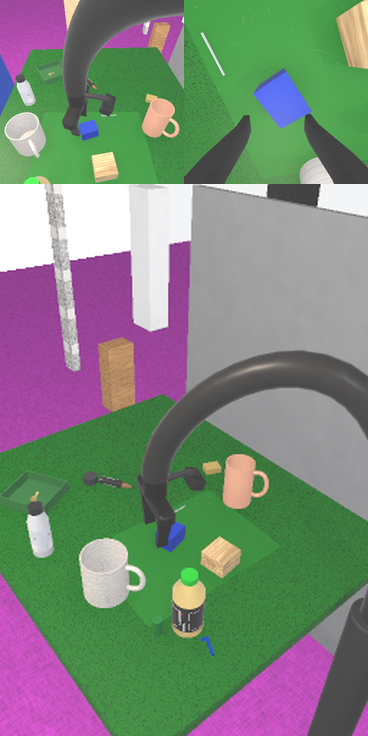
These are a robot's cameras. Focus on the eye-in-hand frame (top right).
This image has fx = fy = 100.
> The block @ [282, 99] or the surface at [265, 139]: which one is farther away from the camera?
The surface at [265, 139] is further.
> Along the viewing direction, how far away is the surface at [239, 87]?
It's 0.147 m away.
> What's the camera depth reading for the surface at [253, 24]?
That's 0.122 m.
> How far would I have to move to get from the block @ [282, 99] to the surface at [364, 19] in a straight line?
About 0.098 m apart.
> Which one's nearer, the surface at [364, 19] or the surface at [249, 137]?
Closer: the surface at [364, 19]
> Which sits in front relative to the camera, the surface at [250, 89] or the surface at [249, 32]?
It looks like the surface at [249, 32] is nearer.
